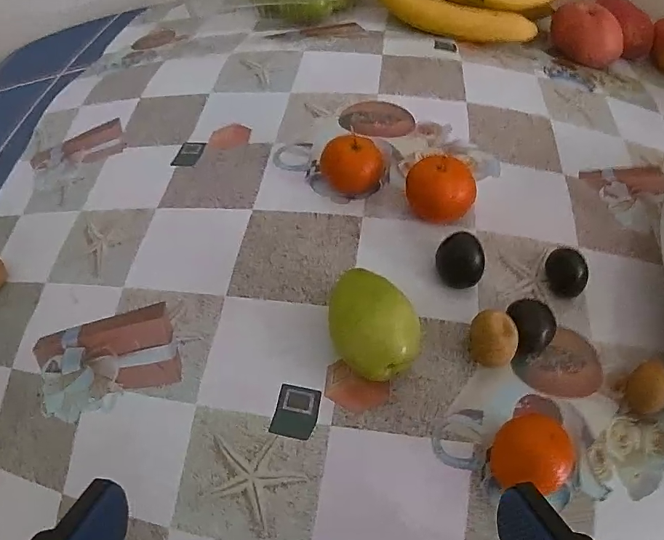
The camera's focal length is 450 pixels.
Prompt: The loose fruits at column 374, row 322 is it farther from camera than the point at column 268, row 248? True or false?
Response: False.

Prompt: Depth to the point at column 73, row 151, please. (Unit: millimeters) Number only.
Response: 330

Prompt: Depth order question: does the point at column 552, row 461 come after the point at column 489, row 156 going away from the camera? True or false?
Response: False.

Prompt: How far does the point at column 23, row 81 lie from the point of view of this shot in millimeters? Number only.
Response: 449

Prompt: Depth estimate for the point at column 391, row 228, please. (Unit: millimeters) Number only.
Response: 258

